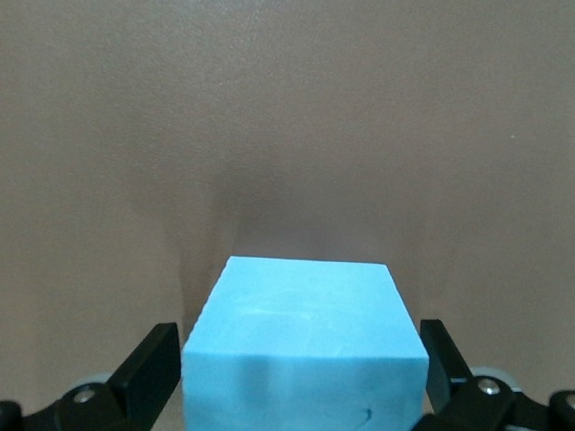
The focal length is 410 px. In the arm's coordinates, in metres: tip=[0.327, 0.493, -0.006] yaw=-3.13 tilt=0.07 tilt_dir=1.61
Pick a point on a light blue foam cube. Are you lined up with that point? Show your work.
Light blue foam cube: at (303, 348)
Where the gripper would land: (299, 328)
Error right in the image ≈ 0.004 m
Error up in the image ≈ 0.029 m (as if seen from straight overhead; perspective puts the point's pixel below the landing spot)
Image right, in the arm's axes = (cos(yaw), sin(yaw)) = (cos(-3.13), sin(-3.13)) = (-1.000, -0.012)
Image up, in the arm's axes = (-sin(yaw), cos(yaw)) = (0.012, -1.000)
Move = error right × image right + error up × image up = 0.004 × (-1.000, -0.012) + 0.029 × (0.012, -1.000) = (-0.004, -0.029) m
New position = tip + move = (0.327, 0.493) + (-0.004, -0.029) = (0.323, 0.464) m
Distance to move = √((-0.004)² + (-0.029)²) = 0.029 m
Lined up (within 0.02 m)? 0.029 ≥ 0.02, so no
